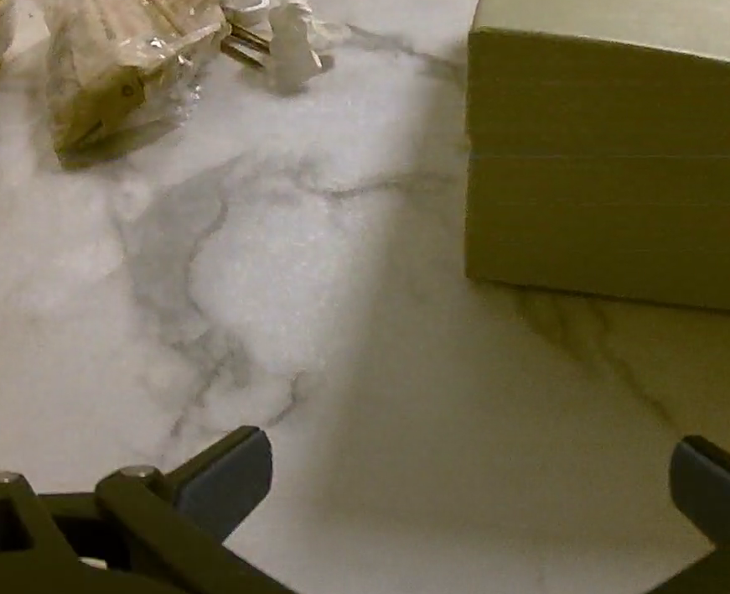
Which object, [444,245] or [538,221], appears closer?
[538,221]

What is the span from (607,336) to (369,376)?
95 millimetres

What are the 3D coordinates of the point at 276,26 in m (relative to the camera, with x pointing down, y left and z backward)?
(-0.166, 0.059, -0.360)

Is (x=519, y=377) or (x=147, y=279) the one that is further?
(x=147, y=279)

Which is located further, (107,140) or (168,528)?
(107,140)

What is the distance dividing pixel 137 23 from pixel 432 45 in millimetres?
196

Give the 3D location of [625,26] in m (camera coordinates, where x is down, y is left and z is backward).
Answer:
(-0.084, -0.077, -0.166)

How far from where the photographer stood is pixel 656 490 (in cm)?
19.0

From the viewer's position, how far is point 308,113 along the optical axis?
342 millimetres

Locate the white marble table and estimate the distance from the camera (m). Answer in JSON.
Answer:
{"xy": [148, 275], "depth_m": 0.272}

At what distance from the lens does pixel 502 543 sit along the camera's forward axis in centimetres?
18.5

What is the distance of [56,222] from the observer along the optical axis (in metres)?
0.302

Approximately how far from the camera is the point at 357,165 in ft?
1.020

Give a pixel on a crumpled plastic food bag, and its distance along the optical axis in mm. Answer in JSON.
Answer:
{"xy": [132, 39], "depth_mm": 337}

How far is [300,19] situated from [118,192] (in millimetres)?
149

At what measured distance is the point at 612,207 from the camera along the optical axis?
0.206 m

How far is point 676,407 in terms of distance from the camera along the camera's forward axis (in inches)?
8.27

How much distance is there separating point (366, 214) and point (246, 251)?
57 millimetres

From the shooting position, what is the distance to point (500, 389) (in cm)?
22.4
